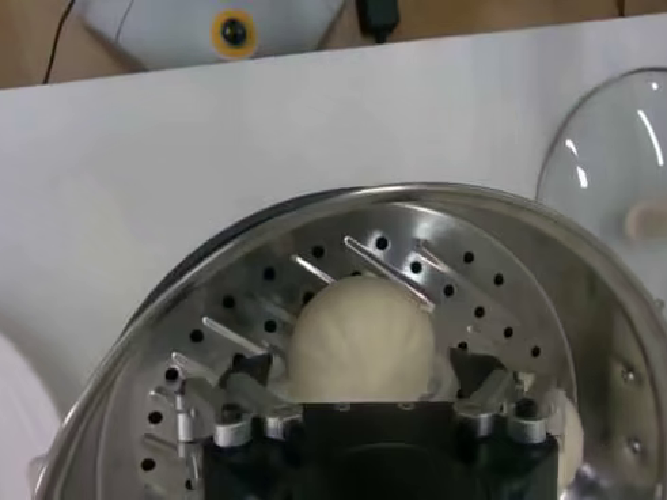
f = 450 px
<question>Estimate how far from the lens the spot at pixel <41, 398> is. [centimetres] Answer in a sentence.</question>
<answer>The spot at pixel <41, 398> sits 32.0 cm from the camera.</answer>
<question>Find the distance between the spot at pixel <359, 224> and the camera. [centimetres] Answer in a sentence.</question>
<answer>Looking through the camera, the spot at pixel <359, 224> is about 24.1 cm away.</answer>
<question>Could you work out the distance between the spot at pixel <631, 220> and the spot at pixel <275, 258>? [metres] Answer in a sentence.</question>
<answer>The real-world distance between the spot at pixel <631, 220> and the spot at pixel <275, 258> is approximately 0.403 m.</answer>
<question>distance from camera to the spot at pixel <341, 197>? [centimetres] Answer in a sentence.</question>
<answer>The camera is separated from the spot at pixel <341, 197> by 16.7 cm.</answer>
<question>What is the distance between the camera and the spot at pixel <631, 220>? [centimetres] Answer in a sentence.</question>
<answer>The z-distance from the camera to the spot at pixel <631, 220> is 45.1 cm.</answer>
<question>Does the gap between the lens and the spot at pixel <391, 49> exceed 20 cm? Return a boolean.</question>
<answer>True</answer>
